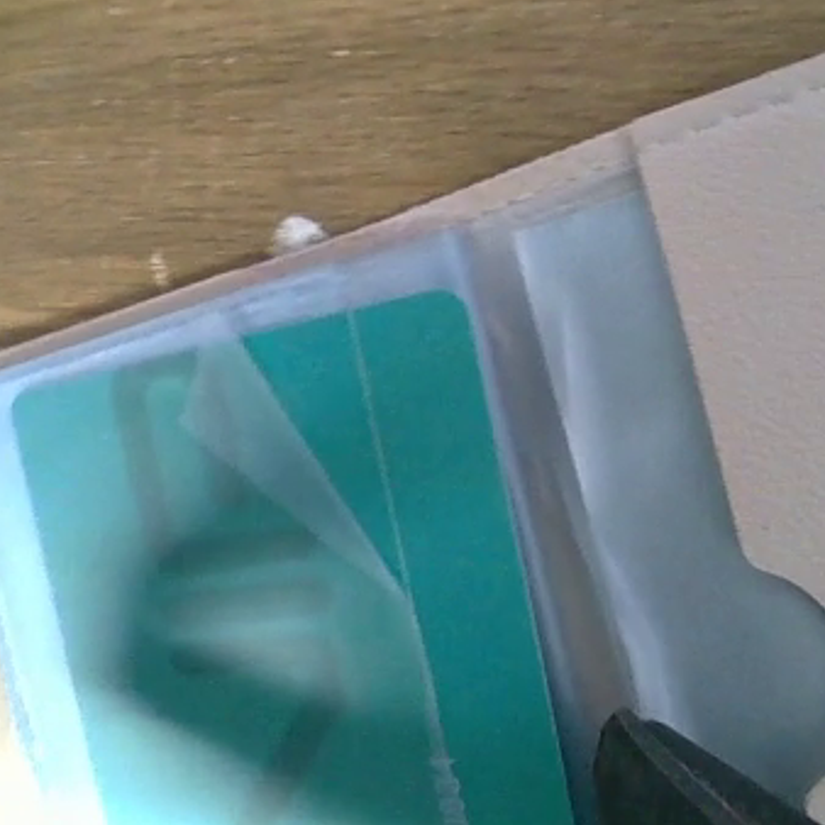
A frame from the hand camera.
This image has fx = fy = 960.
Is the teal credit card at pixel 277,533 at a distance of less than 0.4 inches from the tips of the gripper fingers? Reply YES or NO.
NO
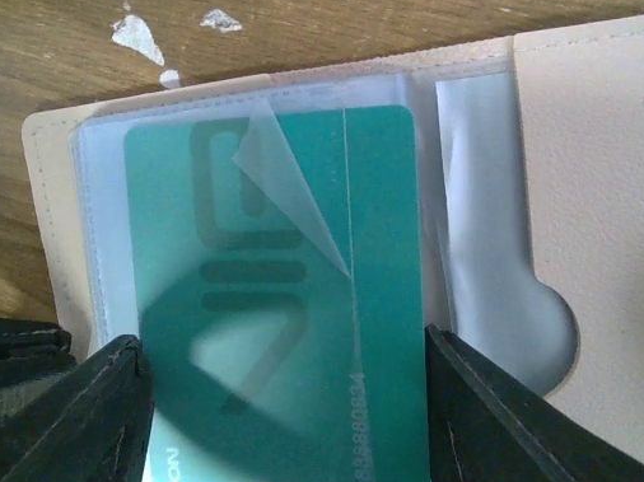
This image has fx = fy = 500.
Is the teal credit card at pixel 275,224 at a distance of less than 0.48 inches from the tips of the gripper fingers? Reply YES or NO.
NO
